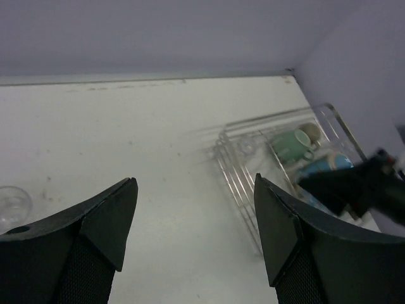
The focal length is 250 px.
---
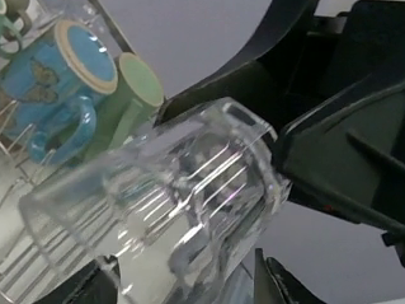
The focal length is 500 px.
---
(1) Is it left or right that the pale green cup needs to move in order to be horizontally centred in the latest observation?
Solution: right
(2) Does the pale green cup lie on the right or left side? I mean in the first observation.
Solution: right
